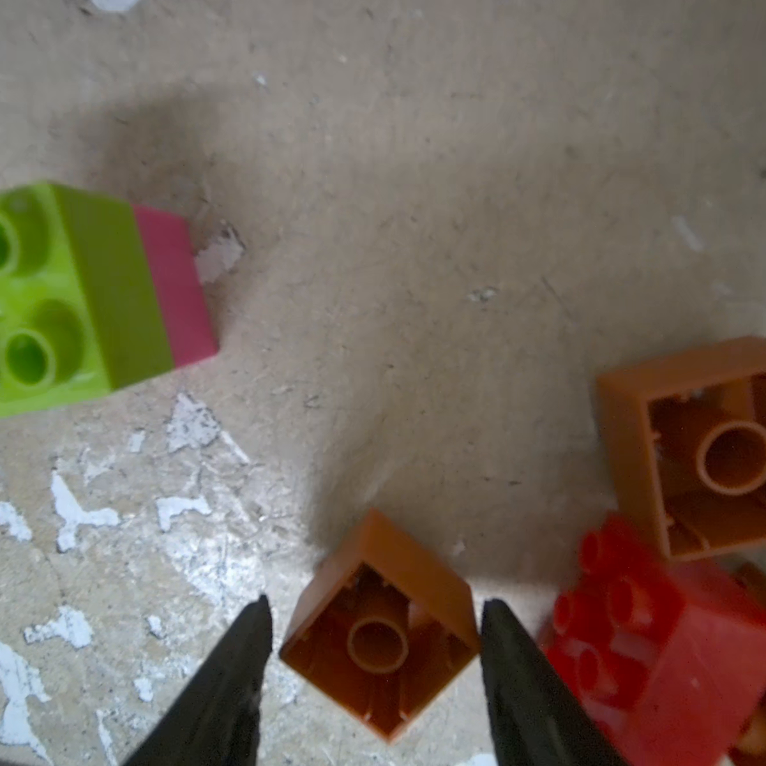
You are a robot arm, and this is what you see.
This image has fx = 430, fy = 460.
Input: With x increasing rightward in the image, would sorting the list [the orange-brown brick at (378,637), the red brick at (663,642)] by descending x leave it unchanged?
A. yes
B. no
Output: B
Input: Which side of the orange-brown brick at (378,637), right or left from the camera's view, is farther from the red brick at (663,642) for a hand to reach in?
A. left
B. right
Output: A
